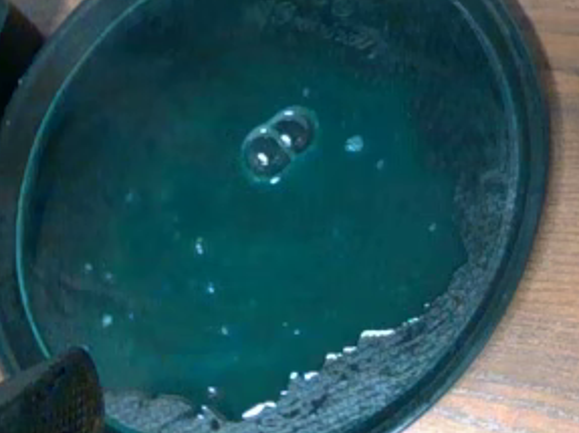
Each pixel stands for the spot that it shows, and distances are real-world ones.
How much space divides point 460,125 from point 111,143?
229 mm

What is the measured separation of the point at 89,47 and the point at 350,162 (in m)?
0.213

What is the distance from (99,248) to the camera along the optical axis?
433mm

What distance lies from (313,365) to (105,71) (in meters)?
0.249

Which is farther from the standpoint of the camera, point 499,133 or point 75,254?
point 75,254

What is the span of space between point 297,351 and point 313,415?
3.4 cm

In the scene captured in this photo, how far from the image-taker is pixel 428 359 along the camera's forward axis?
333mm

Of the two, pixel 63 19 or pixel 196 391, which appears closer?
pixel 196 391

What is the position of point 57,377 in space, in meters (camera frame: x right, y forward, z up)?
(-0.031, 0.099, -0.022)

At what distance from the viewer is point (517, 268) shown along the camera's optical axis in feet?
1.072

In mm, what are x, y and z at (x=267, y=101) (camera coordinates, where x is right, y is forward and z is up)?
(-12, 412, 72)

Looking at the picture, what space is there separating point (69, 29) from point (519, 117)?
0.311 meters

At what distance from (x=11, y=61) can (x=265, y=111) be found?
0.604ft

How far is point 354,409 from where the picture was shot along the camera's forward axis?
341mm

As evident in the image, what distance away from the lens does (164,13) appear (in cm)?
45.9

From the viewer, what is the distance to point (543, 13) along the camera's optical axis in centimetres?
36.0

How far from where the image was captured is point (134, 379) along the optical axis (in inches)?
15.68

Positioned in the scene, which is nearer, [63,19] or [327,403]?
[327,403]

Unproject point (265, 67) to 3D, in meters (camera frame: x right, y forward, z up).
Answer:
(-0.014, 0.419, 0.095)

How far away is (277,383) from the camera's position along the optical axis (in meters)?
0.363

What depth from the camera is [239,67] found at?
1.400 feet
